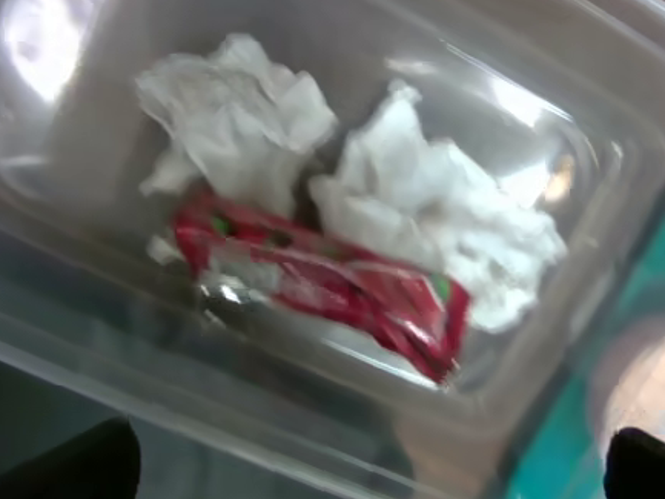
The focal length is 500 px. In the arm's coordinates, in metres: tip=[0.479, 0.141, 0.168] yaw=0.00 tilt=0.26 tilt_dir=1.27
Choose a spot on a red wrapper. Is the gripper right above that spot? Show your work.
Red wrapper: at (309, 270)
Where the gripper would land: (349, 287)
Offset right in the picture ≈ -0.018 m
Offset up in the picture ≈ 0.007 m
Picture right, in the arm's axes = (cos(yaw), sin(yaw)) = (cos(0.00), sin(0.00)) = (1.000, 0.000)
Picture up, in the arm's axes = (-sin(yaw), cos(yaw)) = (0.000, 1.000)
Move = offset right × picture right + offset up × picture up = -0.018 × (1.000, 0.000) + 0.007 × (0.000, 1.000) = (-0.018, 0.007) m
New position = tip + move = (0.479, 0.141) + (-0.018, 0.007) = (0.461, 0.148) m
Distance to move = √((-0.018)² + 0.007²) = 0.019 m
Lined up (within 0.02 m)? 0.019 < 0.02, so yes
